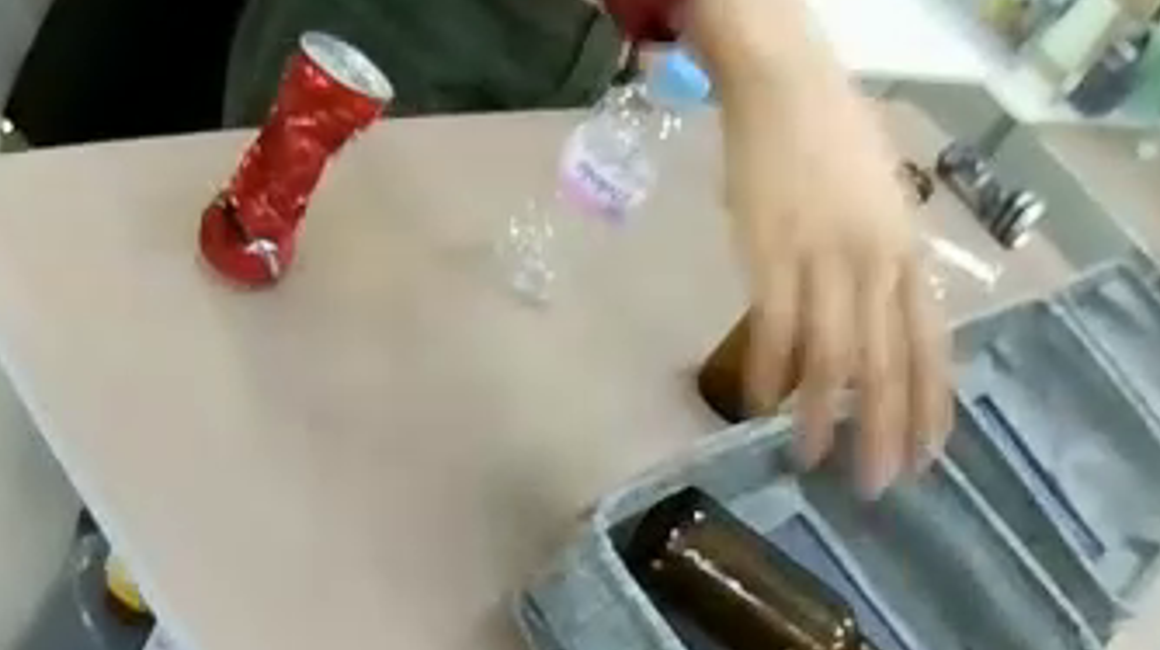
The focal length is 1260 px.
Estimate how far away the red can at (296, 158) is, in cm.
63.2
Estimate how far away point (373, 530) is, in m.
0.58
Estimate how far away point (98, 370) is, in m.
0.56
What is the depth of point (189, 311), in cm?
61.0
